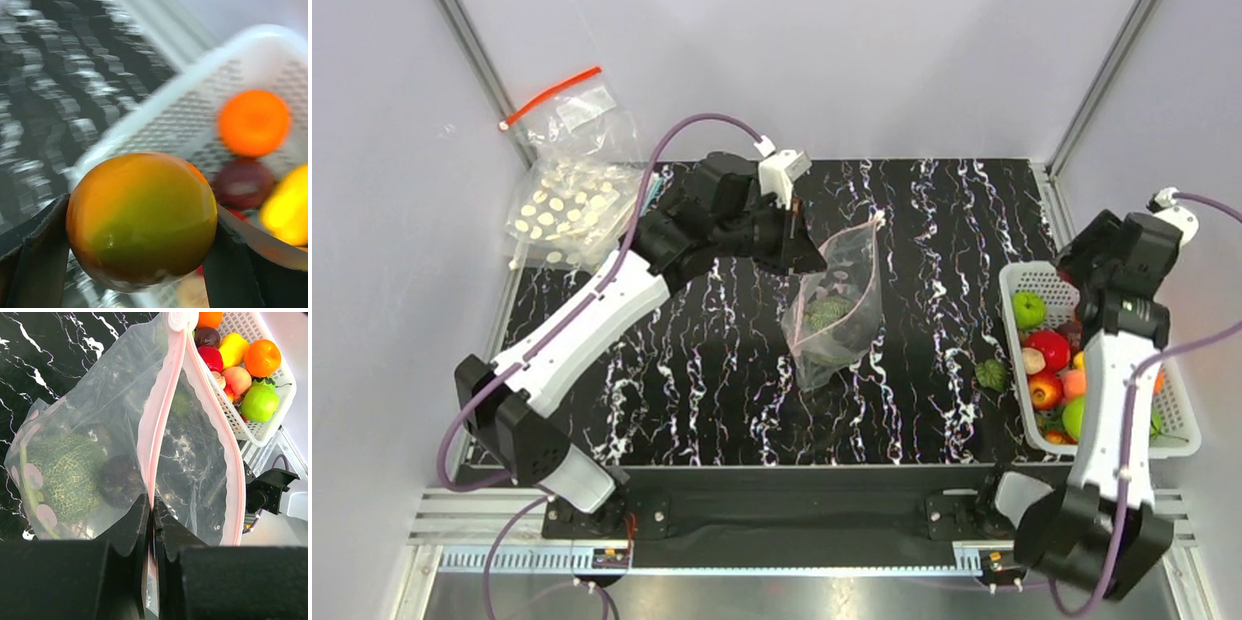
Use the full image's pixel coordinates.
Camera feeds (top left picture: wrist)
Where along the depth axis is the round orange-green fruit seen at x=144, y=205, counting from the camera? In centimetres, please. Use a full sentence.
Relative to the camera, the round orange-green fruit seen at x=144, y=205 sits at a depth of 10 centimetres.
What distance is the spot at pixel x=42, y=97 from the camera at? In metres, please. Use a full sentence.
From the viewpoint of this photo, the spot at pixel x=42, y=97 is 0.46 metres away.
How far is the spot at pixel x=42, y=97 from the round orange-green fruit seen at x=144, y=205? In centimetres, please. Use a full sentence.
From the spot at pixel x=42, y=97 to the round orange-green fruit seen at x=144, y=205 it is 42 centimetres.
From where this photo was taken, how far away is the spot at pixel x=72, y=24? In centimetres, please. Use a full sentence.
The spot at pixel x=72, y=24 appears at a camera distance of 48 centimetres.
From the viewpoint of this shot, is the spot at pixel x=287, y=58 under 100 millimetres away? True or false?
false
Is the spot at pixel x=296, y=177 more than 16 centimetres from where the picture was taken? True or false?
true
